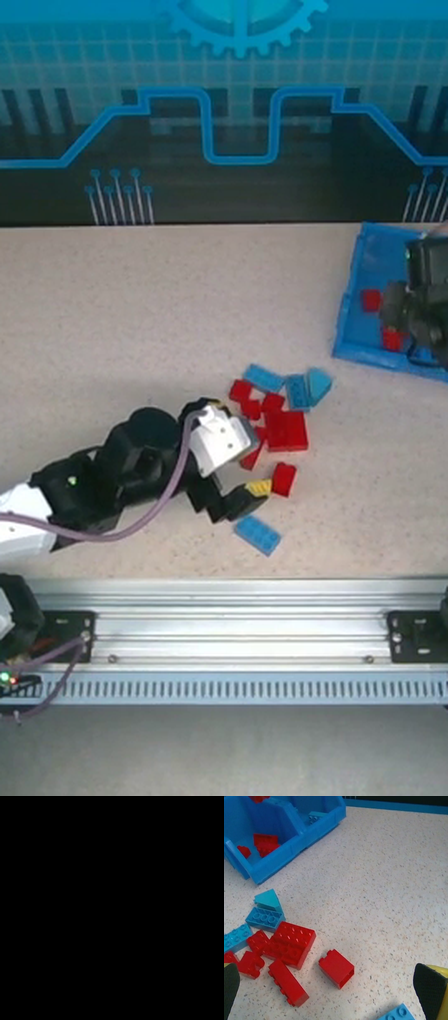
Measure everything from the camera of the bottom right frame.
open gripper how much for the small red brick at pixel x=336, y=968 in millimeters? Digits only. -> 46
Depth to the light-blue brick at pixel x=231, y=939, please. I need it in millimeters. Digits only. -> 309
